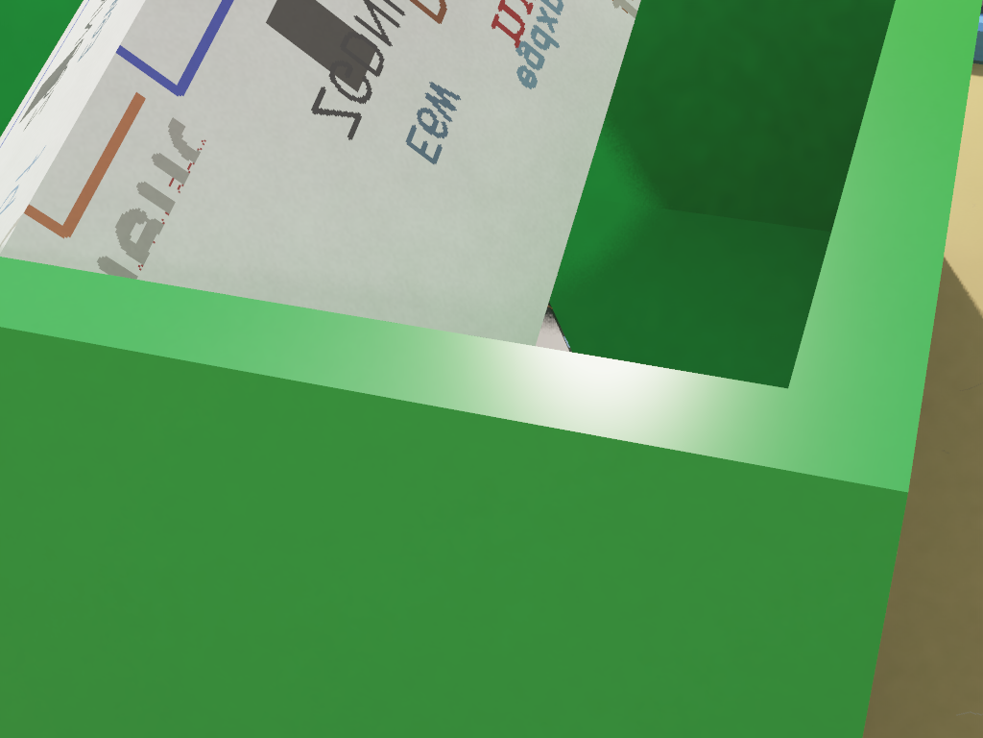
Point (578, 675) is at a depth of 14.6 centimetres.
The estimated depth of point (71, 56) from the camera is 23.2 centimetres.
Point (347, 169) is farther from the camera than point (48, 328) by 6.3 centimetres.
